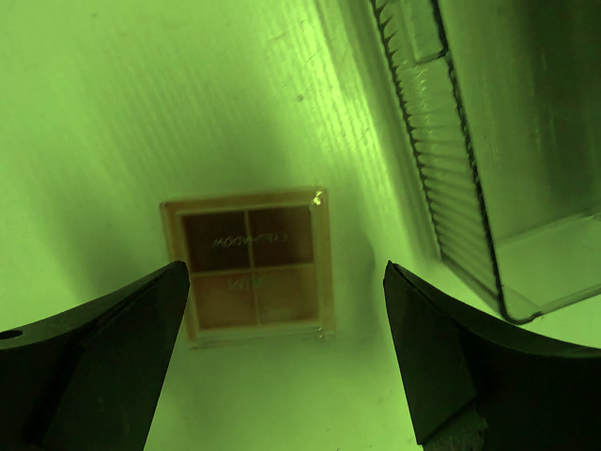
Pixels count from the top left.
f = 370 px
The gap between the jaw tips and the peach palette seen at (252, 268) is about 0.016m.
